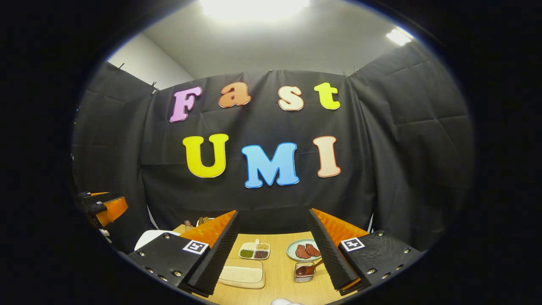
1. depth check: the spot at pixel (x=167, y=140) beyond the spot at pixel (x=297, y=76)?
No.
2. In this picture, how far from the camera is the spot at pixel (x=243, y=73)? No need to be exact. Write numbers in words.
Ninety-two centimetres.
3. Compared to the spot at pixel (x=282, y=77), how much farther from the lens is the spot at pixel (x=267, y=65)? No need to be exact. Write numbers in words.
Seventy-six centimetres.
